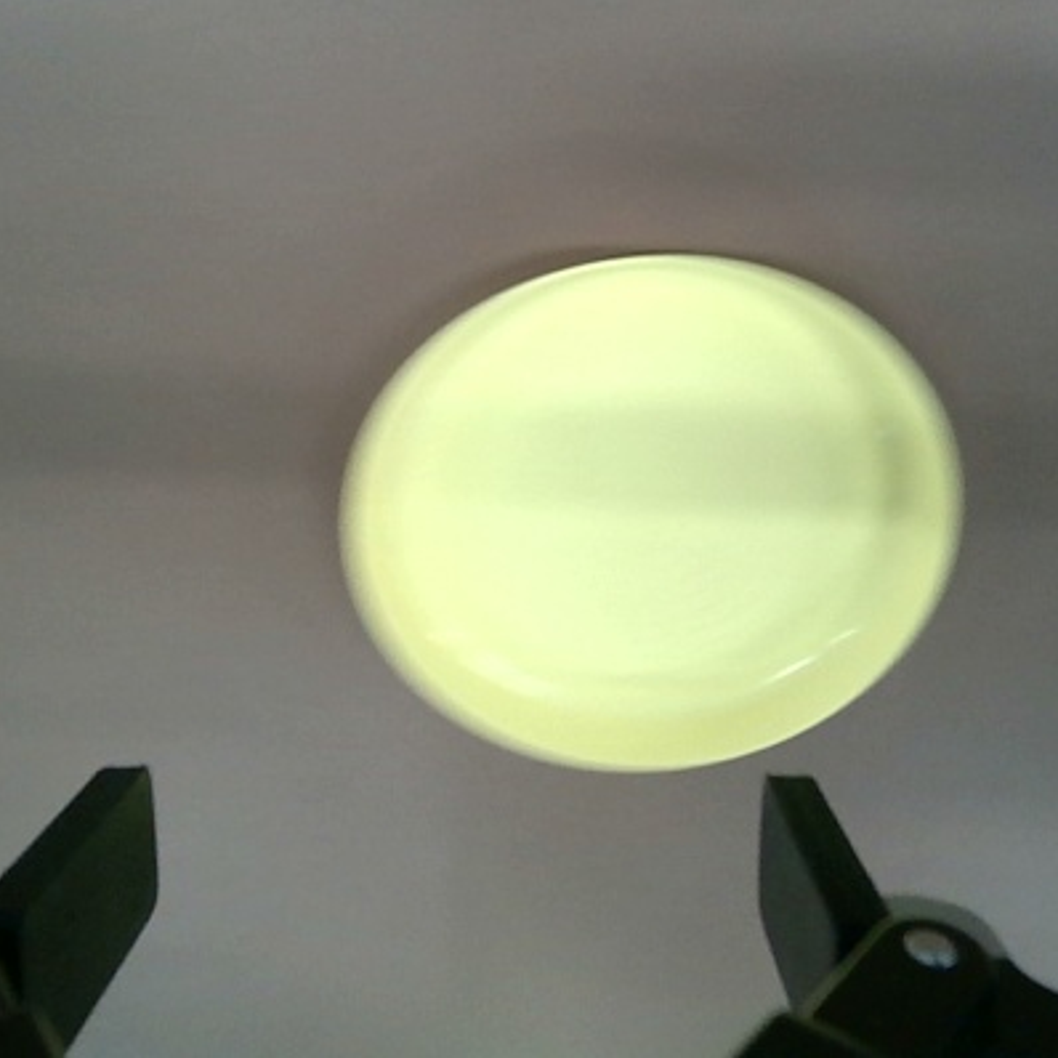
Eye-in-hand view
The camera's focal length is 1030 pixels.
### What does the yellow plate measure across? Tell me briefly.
Looks like 18.7 centimeters.

